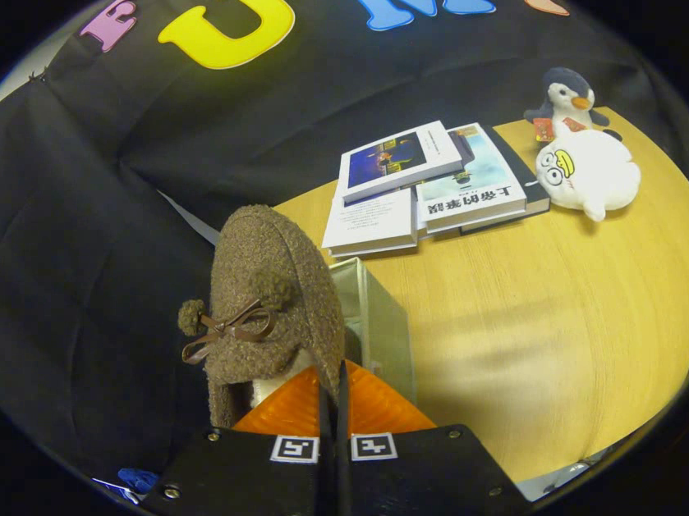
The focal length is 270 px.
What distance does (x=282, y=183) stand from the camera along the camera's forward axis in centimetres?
80.3

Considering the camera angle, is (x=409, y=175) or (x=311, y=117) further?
(x=311, y=117)

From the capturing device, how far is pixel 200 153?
0.695 m

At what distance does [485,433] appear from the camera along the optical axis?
24.2cm

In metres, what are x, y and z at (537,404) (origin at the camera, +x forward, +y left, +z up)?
(0.226, -0.251, -0.214)

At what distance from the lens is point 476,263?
1.258 feet

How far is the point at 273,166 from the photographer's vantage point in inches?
29.45

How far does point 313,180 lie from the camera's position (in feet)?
2.604

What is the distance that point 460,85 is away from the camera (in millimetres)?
491

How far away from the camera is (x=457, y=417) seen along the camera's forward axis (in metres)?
0.279

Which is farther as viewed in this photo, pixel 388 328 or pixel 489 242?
pixel 489 242

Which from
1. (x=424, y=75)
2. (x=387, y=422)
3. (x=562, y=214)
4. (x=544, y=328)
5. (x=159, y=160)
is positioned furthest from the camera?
(x=159, y=160)

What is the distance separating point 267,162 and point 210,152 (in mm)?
188

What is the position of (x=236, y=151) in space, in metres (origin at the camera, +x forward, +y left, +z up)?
(0.699, 0.317, 0.366)

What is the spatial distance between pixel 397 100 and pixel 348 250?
0.467 meters

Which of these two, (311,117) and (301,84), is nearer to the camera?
(301,84)

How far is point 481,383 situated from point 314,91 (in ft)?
2.499

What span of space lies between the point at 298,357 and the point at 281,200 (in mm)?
804

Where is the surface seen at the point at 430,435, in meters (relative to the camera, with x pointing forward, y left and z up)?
(0.067, -0.029, -0.067)

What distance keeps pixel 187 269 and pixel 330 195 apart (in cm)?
60.6

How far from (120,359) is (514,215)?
3.291ft

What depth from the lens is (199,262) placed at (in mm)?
920

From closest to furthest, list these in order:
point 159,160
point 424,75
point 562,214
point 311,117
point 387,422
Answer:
point 387,422 < point 562,214 < point 424,75 < point 311,117 < point 159,160
